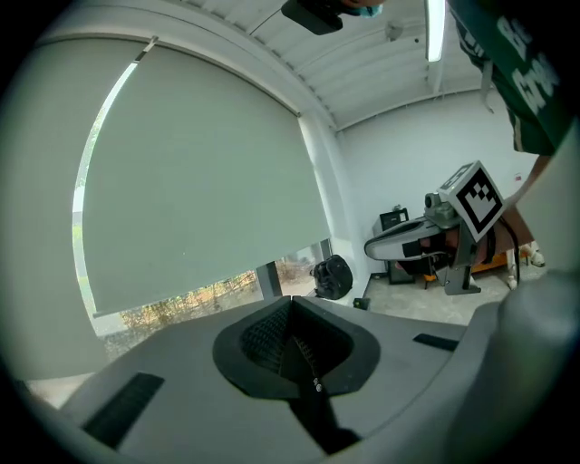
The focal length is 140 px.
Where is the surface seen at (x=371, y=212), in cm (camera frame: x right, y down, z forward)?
(140.7, -26.6, 226.8)

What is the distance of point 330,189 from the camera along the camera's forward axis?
5.172ft

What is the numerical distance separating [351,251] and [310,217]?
670 millimetres

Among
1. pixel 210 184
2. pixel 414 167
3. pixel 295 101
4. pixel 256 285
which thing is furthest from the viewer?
pixel 414 167

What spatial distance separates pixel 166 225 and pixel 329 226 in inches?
59.89

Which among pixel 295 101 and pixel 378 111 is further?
pixel 378 111

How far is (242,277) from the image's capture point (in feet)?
2.728

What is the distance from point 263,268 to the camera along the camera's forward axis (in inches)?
33.58

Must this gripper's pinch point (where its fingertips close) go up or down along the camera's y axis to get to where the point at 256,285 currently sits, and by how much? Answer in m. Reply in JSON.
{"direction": "down", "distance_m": 0.348}

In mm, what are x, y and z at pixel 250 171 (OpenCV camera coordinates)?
(-271, -359, 829)

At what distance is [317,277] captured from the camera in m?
1.304

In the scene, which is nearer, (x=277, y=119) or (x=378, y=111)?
(x=277, y=119)

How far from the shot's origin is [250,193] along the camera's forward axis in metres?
0.796

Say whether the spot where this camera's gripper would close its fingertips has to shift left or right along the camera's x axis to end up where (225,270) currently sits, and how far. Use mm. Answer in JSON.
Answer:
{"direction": "left", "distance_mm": 324}

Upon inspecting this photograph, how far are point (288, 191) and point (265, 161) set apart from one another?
301 mm

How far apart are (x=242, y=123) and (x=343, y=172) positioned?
5.154ft

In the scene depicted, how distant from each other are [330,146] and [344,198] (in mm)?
786

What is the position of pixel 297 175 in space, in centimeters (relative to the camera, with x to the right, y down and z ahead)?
(4.8, -50.5, 128.5)

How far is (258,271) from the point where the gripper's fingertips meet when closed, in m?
0.817

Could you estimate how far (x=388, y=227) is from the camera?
1.818 meters

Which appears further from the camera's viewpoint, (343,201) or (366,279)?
(366,279)

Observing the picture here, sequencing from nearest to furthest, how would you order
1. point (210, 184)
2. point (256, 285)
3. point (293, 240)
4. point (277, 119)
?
point (210, 184) < point (256, 285) < point (293, 240) < point (277, 119)

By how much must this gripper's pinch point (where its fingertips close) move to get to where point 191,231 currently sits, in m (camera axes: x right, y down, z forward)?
(-0.436, -0.035, 0.396)

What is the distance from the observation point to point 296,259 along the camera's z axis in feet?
5.637

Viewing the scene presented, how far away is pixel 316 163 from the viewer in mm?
1623

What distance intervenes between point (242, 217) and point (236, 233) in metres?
0.094

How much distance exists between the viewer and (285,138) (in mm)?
1254
